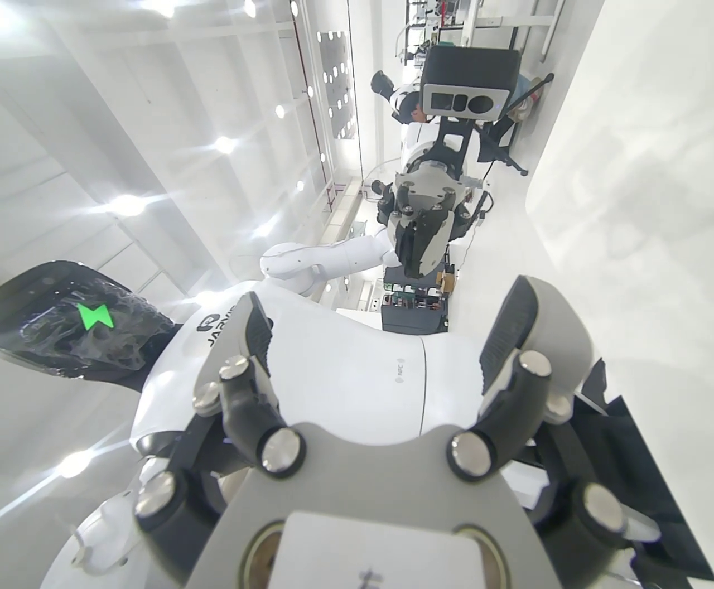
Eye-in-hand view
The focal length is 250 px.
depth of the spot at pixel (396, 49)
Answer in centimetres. around 521.4 centimetres
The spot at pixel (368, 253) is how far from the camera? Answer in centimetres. around 59.8 centimetres
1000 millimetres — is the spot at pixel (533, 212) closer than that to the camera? yes
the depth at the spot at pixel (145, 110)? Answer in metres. around 3.253 metres
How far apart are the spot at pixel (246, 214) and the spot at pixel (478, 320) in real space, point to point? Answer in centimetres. around 454.7 centimetres
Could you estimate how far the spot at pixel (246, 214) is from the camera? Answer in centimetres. around 482.2 centimetres
